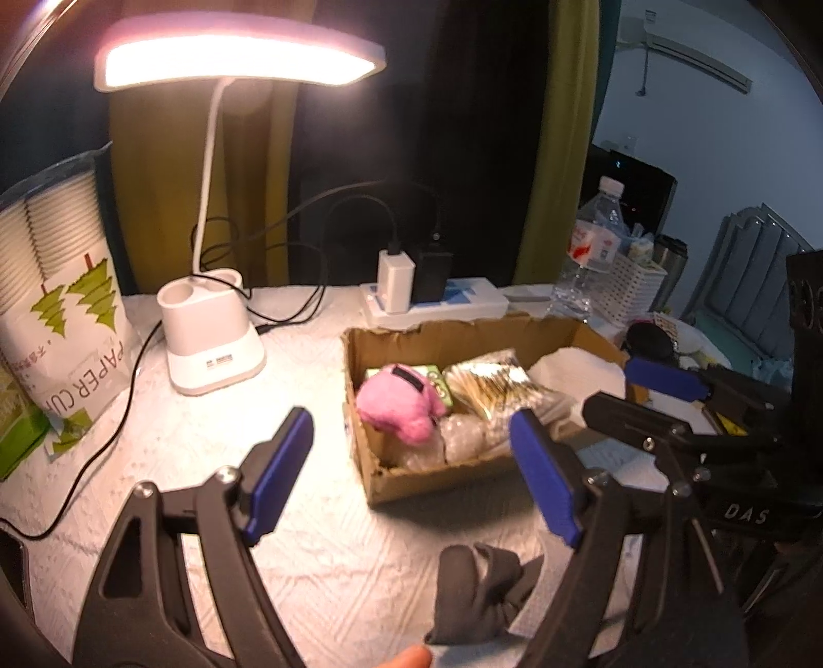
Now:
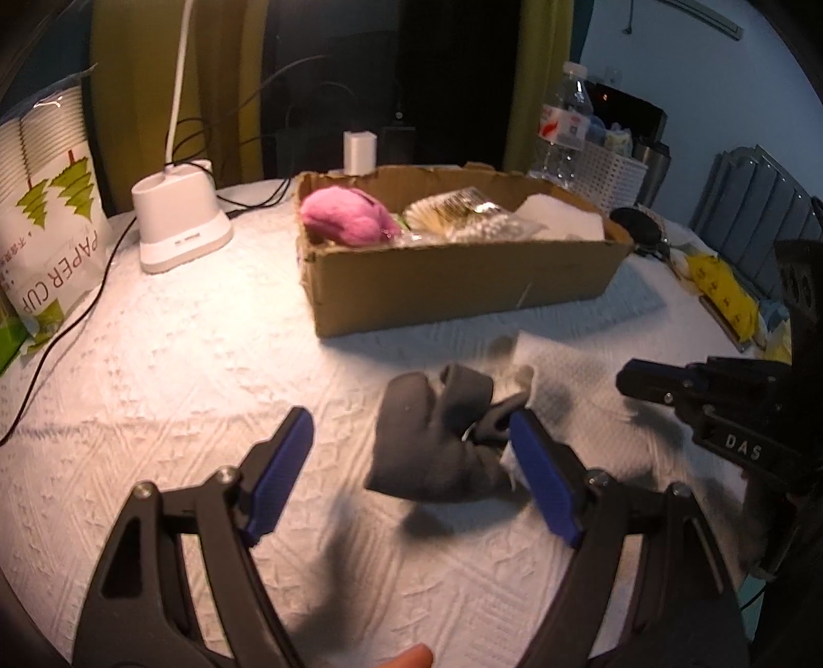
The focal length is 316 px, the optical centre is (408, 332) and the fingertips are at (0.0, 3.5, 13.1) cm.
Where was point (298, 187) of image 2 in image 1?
[343, 347]
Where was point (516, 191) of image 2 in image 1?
[546, 333]
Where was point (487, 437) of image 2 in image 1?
[512, 603]
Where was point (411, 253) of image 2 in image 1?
[464, 468]
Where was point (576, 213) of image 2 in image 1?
[601, 366]
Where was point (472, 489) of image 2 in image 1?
[500, 635]
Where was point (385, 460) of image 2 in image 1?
[443, 629]
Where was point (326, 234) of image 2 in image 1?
[383, 430]
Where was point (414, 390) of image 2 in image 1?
[464, 572]
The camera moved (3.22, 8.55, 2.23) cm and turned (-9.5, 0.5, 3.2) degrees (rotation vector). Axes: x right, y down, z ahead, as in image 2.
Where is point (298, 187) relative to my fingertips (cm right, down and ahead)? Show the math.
In image 1: (343, 347)
Lens distortion: too large to triangulate
Depth by eye ≈ 19.6 cm
Right of the camera ≈ -7.8 cm
Down from the camera ≈ -10.2 cm
Offset = (right, down, depth) - fingertips = (-7.8, -10.2, 19.6) - (0.0, 3.5, 13.1) = (-7.8, -13.7, 6.5) cm
Would the fingertips close on that exact spot? no
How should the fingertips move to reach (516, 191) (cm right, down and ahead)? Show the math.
In image 1: (546, 333)
Lens distortion: too large to triangulate
Depth by eye ≈ 28.7 cm
Right of the camera ≈ 11.0 cm
Down from the camera ≈ -14.4 cm
Offset = (right, down, depth) - fingertips = (11.0, -14.4, 28.7) - (0.0, 3.5, 13.1) = (11.0, -17.9, 15.6) cm
Would the fingertips close on that exact spot? no
